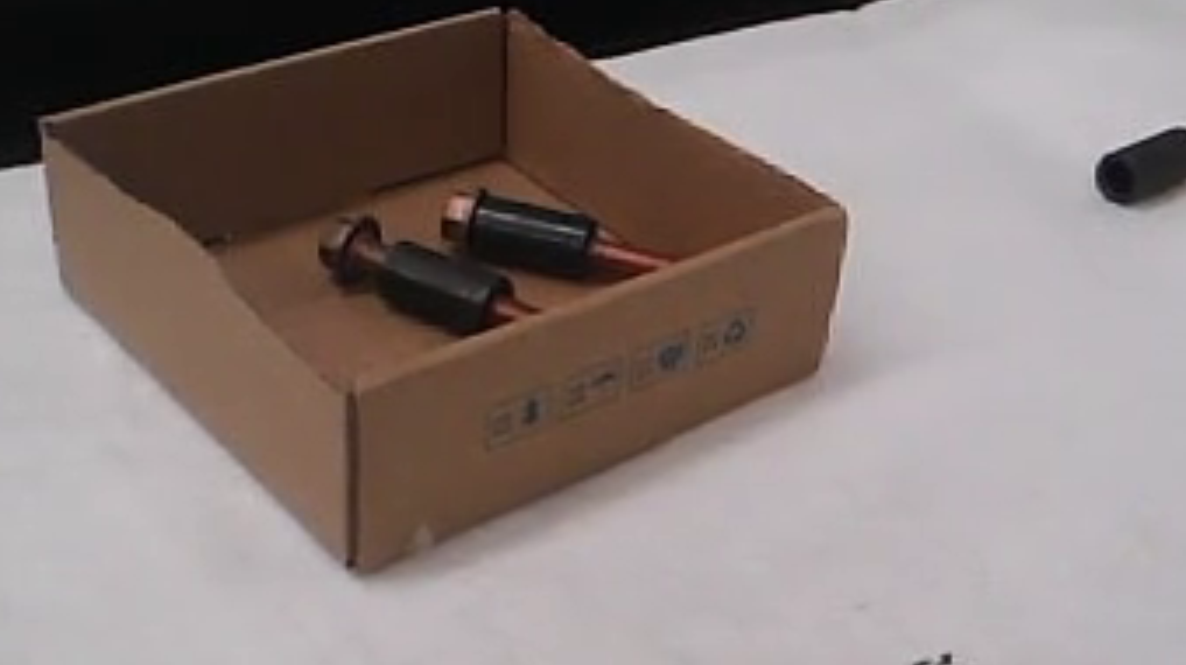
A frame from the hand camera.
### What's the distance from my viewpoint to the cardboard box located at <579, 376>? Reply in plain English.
About 0.398 m from the camera.

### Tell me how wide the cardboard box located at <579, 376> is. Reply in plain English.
Probably around 0.178 m.

